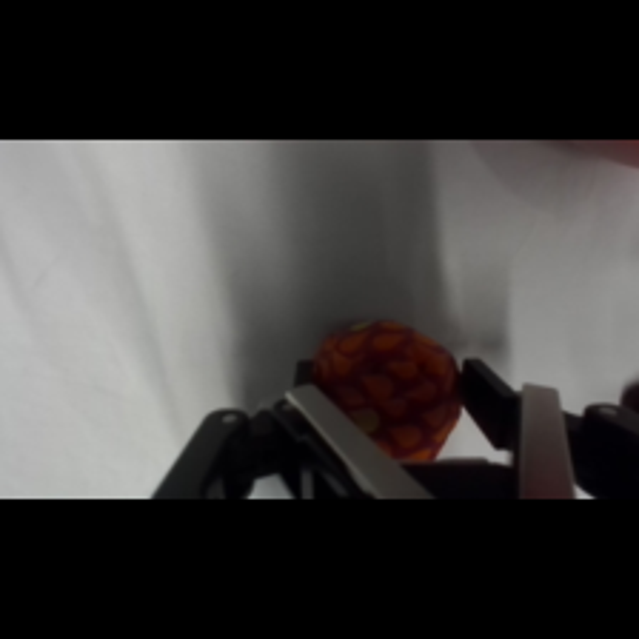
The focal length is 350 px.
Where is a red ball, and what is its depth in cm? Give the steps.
Pixel: (389, 389)
Endpoints: (343, 332), (448, 433)
Size in pixels = √((448 - 343)² + (433 - 332)²) = 146 px
True size ≈ 5.8 cm
Depth = focal length · true size / size in pixels = 350 · 5.8 / 146 = 13.9 cm
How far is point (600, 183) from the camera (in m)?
0.16
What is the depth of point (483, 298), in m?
0.17
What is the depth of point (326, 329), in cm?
17.6
